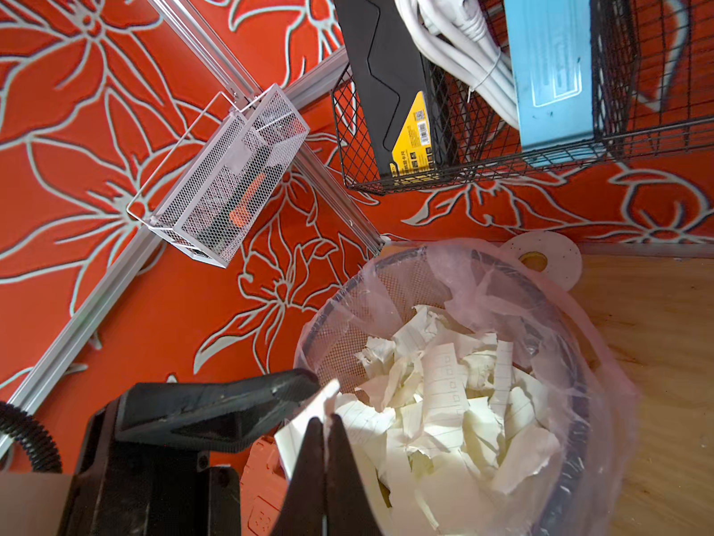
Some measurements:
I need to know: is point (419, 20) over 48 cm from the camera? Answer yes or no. No.
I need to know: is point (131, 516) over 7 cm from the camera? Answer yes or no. Yes.
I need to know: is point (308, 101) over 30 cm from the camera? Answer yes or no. Yes.
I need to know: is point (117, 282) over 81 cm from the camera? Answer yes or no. No.
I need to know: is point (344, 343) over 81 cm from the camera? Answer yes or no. No.
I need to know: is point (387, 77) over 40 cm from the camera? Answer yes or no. No.
